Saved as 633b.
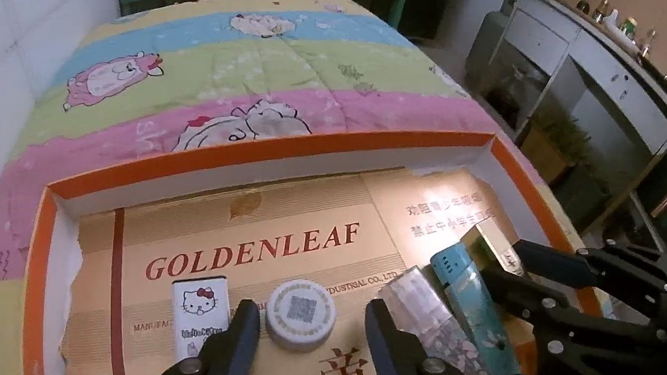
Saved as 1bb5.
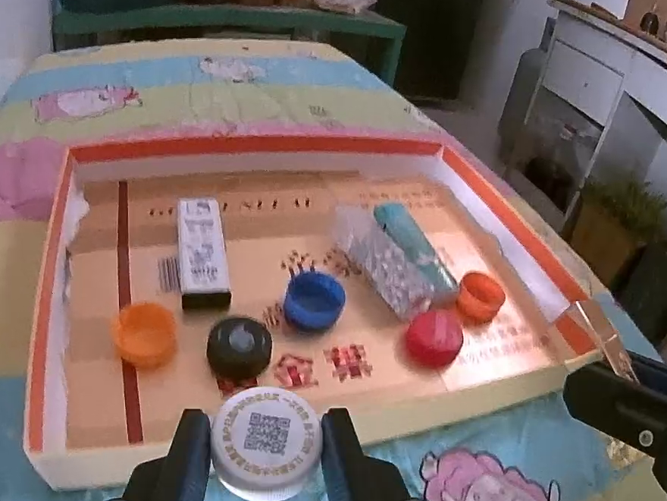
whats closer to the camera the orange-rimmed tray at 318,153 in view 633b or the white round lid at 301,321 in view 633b white round lid
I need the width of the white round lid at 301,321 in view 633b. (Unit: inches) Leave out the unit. 1.1
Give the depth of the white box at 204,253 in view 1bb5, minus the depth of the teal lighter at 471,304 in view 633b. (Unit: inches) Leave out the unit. 4.3
